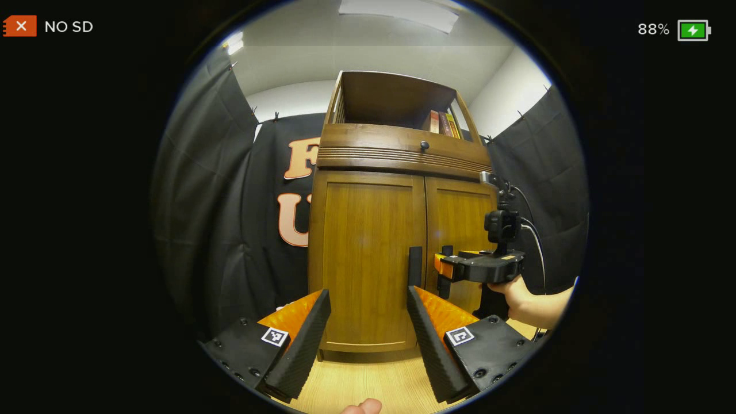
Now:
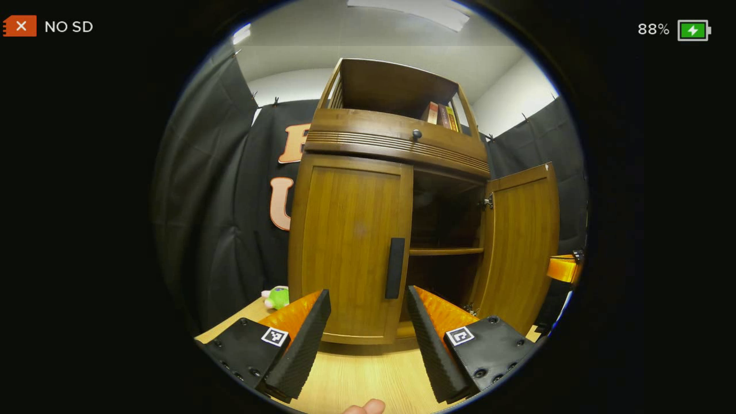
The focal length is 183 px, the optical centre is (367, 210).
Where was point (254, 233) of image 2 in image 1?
[263, 250]
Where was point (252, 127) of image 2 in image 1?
[254, 143]
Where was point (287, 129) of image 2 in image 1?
[290, 144]
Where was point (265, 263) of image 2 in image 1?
[276, 278]
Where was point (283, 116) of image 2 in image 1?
[285, 131]
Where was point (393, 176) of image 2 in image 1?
[405, 188]
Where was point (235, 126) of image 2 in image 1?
[237, 143]
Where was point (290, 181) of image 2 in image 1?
[297, 197]
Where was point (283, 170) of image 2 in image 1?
[289, 186]
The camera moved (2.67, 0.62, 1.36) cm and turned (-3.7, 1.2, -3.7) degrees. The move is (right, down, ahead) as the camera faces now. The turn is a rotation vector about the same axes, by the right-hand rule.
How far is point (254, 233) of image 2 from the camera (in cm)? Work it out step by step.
In image 1: (263, 250)
Lens distortion: too large to triangulate
Depth by eye ≈ 99.6 cm
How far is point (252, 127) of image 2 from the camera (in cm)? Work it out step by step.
In image 1: (254, 143)
Lens distortion: too large to triangulate
Depth by eye ≈ 103.7 cm
